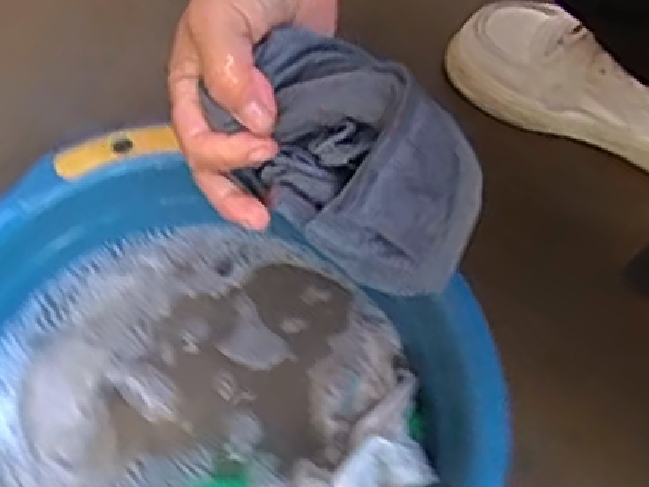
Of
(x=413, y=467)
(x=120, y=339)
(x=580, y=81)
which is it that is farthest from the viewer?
(x=580, y=81)

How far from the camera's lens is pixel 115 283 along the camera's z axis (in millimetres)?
597

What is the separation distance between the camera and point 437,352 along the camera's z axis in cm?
55.1

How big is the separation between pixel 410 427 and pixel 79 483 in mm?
201

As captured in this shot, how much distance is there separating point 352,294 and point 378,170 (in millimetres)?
257

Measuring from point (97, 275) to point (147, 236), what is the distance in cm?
4.1

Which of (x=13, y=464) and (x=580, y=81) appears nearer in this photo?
(x=13, y=464)

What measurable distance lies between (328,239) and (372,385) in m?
0.219

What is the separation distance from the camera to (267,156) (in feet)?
1.280

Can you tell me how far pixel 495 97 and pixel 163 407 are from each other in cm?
35.2

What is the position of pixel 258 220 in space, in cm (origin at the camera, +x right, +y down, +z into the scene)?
(-3.0, -1.0, 40.7)

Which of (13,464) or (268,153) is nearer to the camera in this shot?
(268,153)

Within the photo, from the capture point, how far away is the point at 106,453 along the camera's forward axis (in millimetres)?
554

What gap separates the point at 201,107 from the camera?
40.4 cm

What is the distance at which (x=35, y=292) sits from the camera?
0.583 m

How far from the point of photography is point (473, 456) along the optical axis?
0.505 metres

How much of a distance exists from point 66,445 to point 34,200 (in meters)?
0.149

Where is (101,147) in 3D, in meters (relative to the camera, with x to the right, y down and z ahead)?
(-0.138, -0.060, 0.562)

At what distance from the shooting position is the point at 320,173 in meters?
0.392

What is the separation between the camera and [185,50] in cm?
40.6

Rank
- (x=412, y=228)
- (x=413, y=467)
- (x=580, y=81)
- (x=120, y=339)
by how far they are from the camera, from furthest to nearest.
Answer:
(x=580, y=81), (x=120, y=339), (x=413, y=467), (x=412, y=228)

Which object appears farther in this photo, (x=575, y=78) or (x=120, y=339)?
(x=575, y=78)

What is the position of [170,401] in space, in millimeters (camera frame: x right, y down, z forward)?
(-96, 99, 569)
